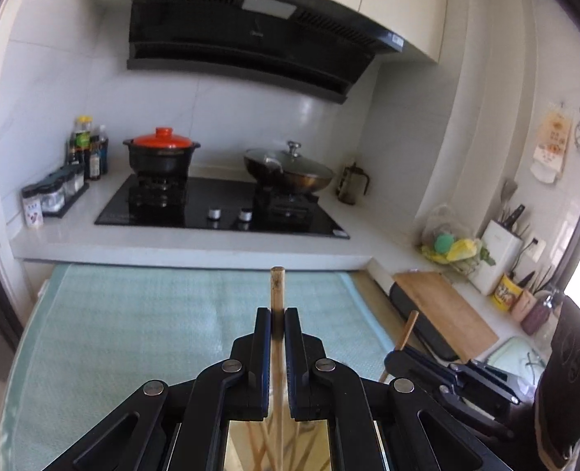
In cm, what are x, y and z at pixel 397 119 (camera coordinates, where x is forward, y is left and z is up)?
(92.6, -45.7, 49.4)

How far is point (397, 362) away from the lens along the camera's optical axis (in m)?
0.143

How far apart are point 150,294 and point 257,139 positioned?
796mm

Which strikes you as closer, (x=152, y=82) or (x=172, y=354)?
(x=172, y=354)

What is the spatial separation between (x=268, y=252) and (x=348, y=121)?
835mm

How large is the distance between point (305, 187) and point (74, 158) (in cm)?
82.7

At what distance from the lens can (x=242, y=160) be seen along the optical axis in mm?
1052

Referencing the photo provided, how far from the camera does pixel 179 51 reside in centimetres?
66.0

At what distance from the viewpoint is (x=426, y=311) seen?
1.735 feet

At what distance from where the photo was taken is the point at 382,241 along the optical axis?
859 millimetres

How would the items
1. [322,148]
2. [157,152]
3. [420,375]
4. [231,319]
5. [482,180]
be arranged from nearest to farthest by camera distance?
[420,375]
[231,319]
[157,152]
[482,180]
[322,148]

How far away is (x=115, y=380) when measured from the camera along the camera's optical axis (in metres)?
0.272

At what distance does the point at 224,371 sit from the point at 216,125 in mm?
1037

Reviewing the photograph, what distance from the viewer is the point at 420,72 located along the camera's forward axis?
0.773 m

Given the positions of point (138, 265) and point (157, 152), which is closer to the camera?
point (138, 265)

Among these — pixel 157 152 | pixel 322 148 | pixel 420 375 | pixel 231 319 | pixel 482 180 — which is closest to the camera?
pixel 420 375

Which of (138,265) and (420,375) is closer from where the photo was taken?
(420,375)

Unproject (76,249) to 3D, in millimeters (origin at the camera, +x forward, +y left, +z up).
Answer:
(427, 485, -24)

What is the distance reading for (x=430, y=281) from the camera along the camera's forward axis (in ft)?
2.130

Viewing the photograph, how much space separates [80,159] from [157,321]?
71.6 centimetres

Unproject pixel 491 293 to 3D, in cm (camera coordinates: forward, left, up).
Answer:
(73.0, -77.9, -20.6)

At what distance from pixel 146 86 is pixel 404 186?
1.080 meters

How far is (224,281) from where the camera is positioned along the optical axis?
0.554 meters
